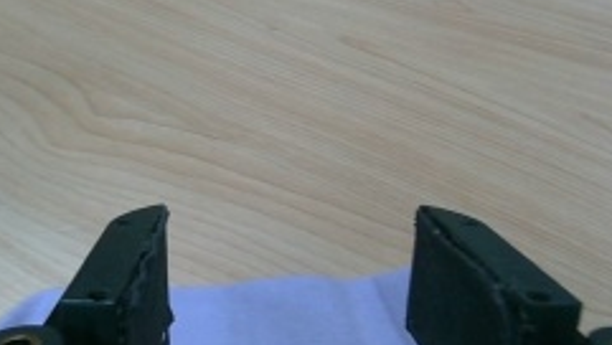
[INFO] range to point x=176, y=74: 26.5 centimeters
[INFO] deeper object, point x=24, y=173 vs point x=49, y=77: point x=49, y=77
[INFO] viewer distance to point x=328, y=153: 23.4 centimeters
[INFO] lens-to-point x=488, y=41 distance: 29.1 centimeters
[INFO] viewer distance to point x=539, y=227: 21.4 centimeters
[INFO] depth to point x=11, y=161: 22.3 centimeters
